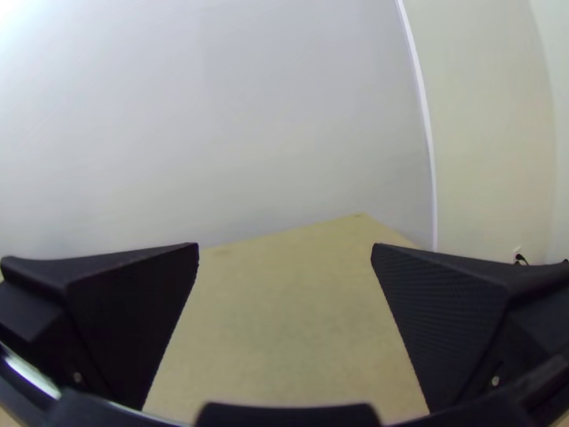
Input: How far would I have to move to get from point (241, 41) to point (352, 293) in a straight line? In millimeters, please.
Output: It's about 557 mm.
Input: What's the depth of point (254, 206) in this frame? In millimeters, please.
Output: 637 mm from the camera.
Input: Not the pixel distance, the real one: how far is point (307, 64) from point (254, 206)? In millimeters, please.
Output: Around 358 mm.
